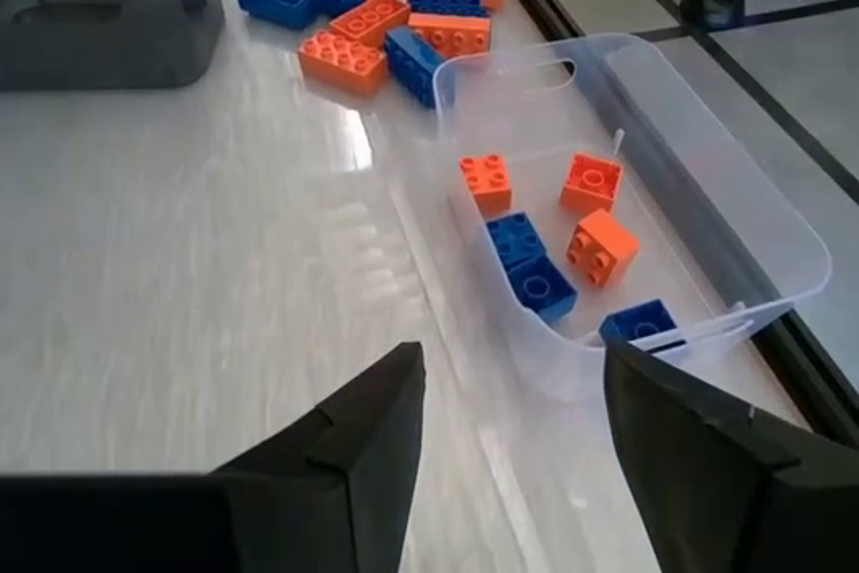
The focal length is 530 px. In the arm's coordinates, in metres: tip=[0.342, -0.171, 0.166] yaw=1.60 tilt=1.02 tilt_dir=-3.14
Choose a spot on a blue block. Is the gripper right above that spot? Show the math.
Blue block: at (546, 292)
Spot straight below the gripper: (465, 543)
Offset right in the picture ~ 0.041 m
Offset up in the picture ~ 0.115 m
Picture right, in the arm's axes = (cos(yaw), sin(yaw)) = (cos(1.60), sin(1.60)) = (-0.029, 1.000)
Picture up, in the arm's axes = (-sin(yaw), cos(yaw)) = (-1.000, -0.029)
Move = offset right * picture right + offset up * picture up = 0.041 * (-0.029, 1.000) + 0.115 * (-1.000, -0.029) = (-0.116, 0.038) m
Goal = tip + move = (0.342, -0.171) + (-0.116, 0.038) = (0.226, -0.133) m
Length of the move = sqrt((-0.116)**2 + 0.038**2) = 0.122 m
Lined up (within 0.02 m)? 0.122 >= 0.02, so no
